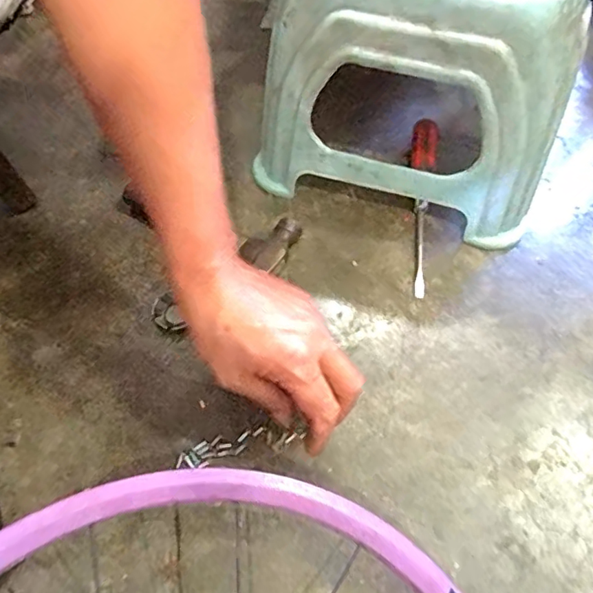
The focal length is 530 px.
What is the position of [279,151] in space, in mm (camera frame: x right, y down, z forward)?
(-16, -140, 515)

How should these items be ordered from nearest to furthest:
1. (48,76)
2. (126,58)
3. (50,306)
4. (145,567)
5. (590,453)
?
1. (126,58)
2. (145,567)
3. (590,453)
4. (50,306)
5. (48,76)

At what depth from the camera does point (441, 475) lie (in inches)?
16.38

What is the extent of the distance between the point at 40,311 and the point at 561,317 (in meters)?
0.471

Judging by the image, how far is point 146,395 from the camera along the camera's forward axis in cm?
44.7

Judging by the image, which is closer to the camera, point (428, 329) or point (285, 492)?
point (285, 492)

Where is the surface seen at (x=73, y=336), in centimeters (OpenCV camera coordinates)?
(-19.8, 3.6, 47.5)

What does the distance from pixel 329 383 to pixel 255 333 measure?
6.4cm

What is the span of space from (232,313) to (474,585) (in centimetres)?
25.7

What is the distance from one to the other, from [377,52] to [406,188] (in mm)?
128

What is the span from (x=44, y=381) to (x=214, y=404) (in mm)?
148

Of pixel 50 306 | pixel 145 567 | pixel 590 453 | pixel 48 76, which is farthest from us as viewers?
pixel 48 76

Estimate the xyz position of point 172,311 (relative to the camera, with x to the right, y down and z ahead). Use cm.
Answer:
(-11.1, 1.4, 47.7)

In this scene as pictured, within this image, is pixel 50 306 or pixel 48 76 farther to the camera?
pixel 48 76

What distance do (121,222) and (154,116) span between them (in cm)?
25.2

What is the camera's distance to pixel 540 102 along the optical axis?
15.88 inches

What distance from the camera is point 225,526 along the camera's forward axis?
15.67 inches

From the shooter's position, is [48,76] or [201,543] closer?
[201,543]

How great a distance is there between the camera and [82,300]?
0.491 meters

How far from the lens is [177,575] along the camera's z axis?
0.383 meters

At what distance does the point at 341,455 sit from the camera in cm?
42.4

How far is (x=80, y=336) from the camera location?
0.474 meters

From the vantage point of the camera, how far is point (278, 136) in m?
0.505
